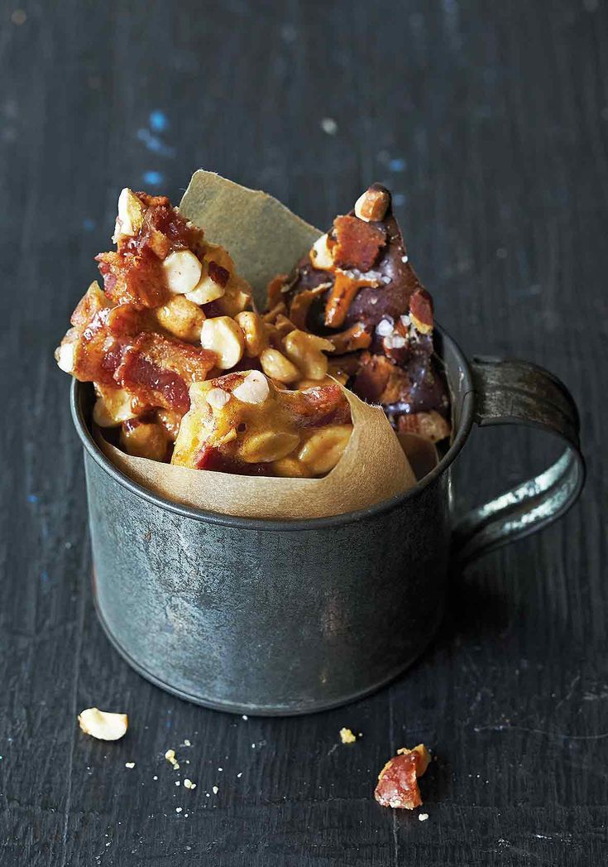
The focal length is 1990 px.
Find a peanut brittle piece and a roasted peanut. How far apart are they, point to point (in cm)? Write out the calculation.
Peanut brittle piece: pixel (371, 312), depth ≈ 44.8 cm
Roasted peanut: pixel (268, 446), depth ≈ 41.3 cm
Difference across the image ≈ 3.8 cm
Depth difference = 44.8 - 41.3 = 3.5 cm
Straight-line distance = √(difference across the image² + depth difference²) = √(3.8² + 3.5²) = 5.2 cm
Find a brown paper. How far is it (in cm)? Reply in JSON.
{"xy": [371, 431], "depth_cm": 41.8}
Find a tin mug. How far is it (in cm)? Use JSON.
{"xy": [310, 570], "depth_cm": 42.0}
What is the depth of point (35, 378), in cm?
53.9
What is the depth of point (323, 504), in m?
0.42
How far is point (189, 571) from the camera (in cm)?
42.3
